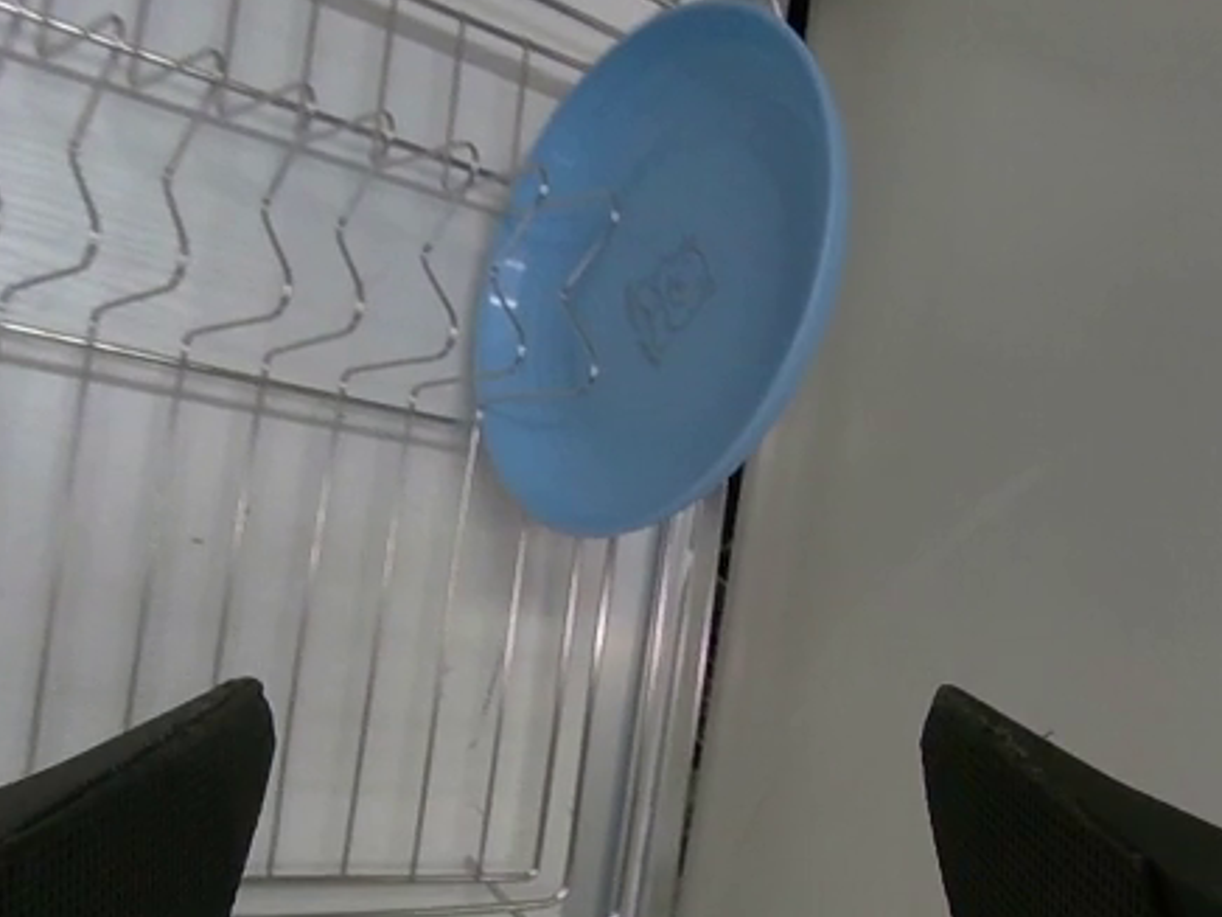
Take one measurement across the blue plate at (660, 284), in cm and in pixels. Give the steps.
Actual size ≈ 19.1 cm
Opposite edges: (572, 530), (758, 10)
Size in pixels = √((758 − 572)² + (530 − 10)²) = 552 px
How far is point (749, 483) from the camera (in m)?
0.602
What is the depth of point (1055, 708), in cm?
42.7
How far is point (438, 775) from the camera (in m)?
0.492
